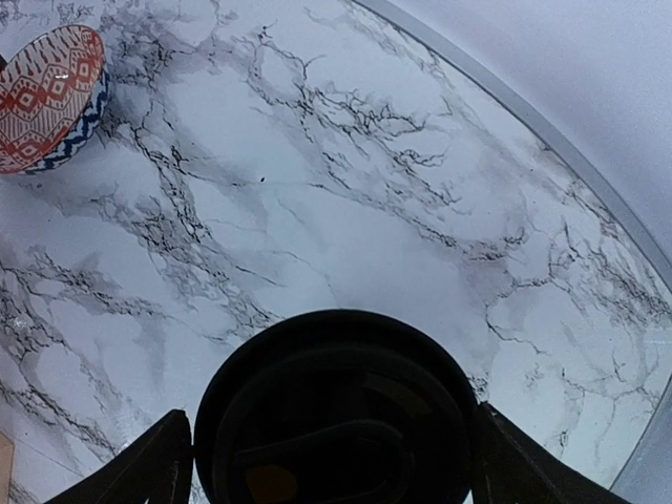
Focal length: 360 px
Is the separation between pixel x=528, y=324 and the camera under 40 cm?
yep
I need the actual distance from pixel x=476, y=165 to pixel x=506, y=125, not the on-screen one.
4.8 cm
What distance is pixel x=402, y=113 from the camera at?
23.6 cm
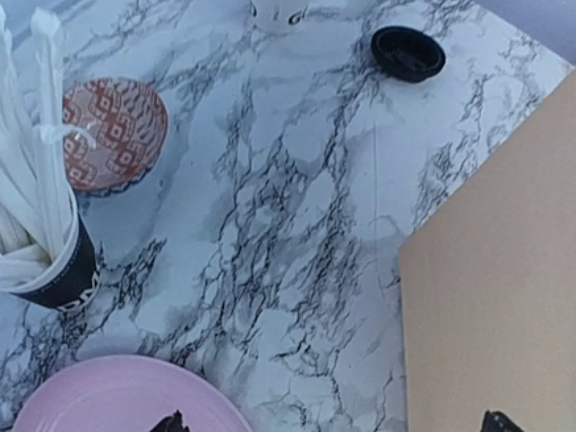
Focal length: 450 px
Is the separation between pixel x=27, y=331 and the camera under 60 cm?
yep
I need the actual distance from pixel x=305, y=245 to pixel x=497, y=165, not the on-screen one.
19.6 cm
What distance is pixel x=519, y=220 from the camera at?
20.1 cm
